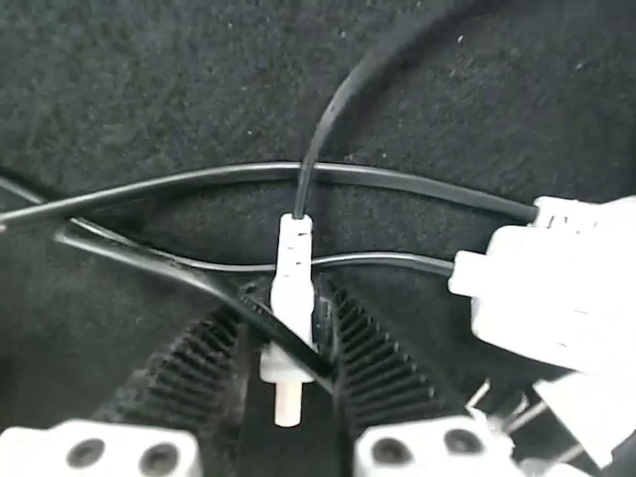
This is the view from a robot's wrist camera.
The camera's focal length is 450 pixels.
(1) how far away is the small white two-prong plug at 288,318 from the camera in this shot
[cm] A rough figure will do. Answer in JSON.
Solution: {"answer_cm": 11}
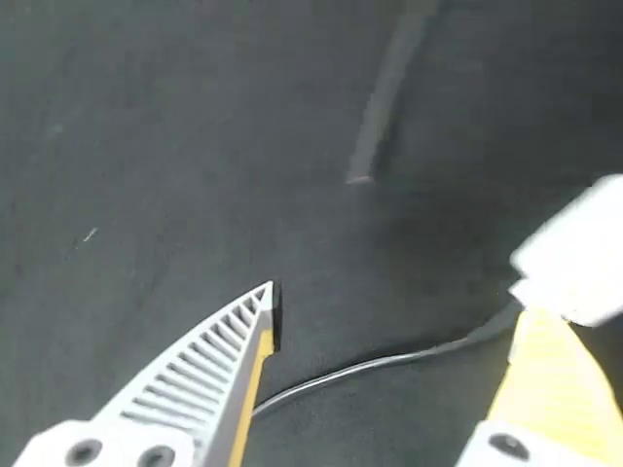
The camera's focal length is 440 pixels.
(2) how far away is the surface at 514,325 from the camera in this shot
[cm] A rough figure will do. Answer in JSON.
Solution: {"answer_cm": 17}
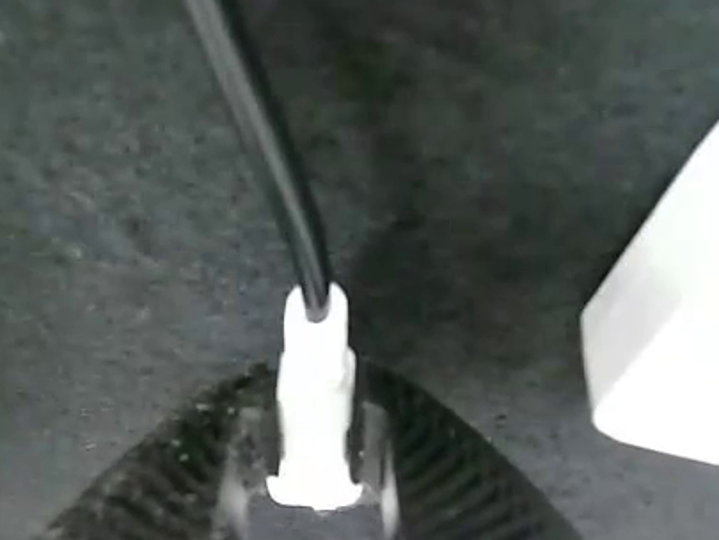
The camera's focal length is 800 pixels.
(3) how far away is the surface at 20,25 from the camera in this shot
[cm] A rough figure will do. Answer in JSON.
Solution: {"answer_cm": 9}
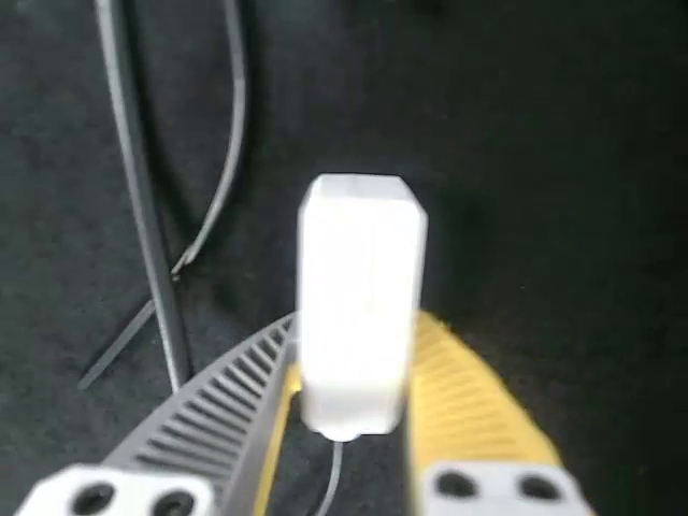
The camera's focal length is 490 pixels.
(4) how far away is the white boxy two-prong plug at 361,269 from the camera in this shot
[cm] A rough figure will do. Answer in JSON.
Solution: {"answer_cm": 10}
